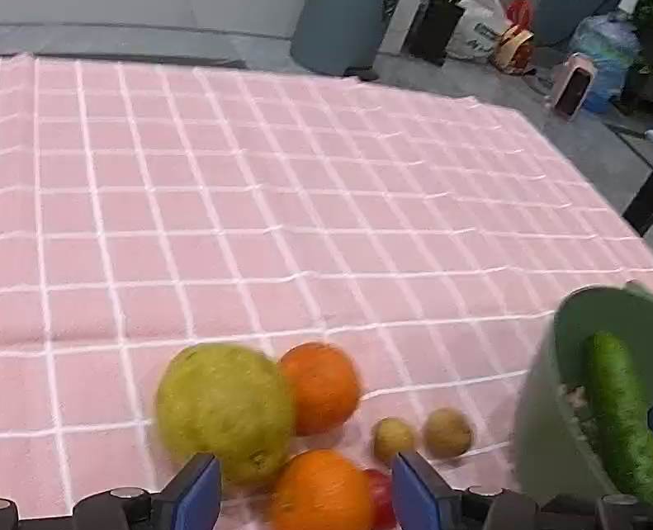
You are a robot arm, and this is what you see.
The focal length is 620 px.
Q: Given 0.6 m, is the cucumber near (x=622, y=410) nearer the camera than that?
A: yes
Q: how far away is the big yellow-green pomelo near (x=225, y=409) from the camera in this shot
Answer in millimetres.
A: 230 mm
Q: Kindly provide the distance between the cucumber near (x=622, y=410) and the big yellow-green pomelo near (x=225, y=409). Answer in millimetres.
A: 238 mm
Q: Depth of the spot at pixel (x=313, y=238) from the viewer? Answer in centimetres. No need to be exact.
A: 42 cm
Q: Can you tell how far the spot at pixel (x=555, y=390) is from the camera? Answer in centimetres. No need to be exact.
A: 26 cm
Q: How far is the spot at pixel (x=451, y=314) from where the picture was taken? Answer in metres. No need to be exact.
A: 0.41 m
